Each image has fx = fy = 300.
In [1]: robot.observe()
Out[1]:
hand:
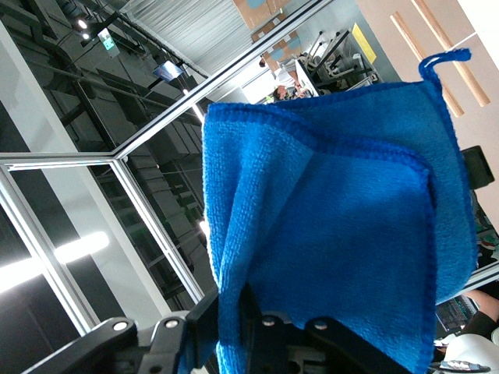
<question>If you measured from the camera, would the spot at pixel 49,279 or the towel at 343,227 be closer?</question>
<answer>the towel at 343,227</answer>
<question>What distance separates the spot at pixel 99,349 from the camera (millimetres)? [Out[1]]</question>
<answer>roughly 96 mm</answer>
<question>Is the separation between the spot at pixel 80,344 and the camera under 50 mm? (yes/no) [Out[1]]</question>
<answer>no</answer>
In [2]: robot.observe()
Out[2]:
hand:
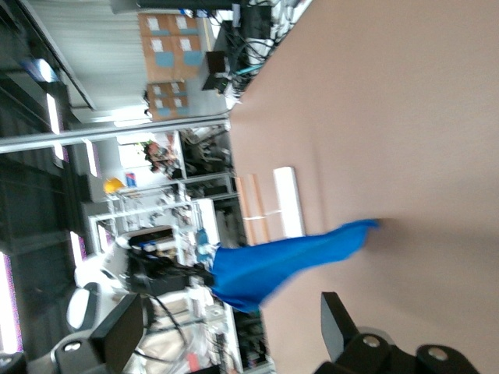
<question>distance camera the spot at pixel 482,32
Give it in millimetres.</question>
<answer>roughly 335 mm</answer>
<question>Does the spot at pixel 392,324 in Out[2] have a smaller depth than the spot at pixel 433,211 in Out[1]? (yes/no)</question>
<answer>no</answer>
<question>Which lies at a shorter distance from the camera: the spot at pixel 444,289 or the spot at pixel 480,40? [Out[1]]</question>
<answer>the spot at pixel 444,289</answer>
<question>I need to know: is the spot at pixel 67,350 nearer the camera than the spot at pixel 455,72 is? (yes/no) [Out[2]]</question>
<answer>yes</answer>
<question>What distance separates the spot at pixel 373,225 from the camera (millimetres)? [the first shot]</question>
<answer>roughly 143 mm</answer>
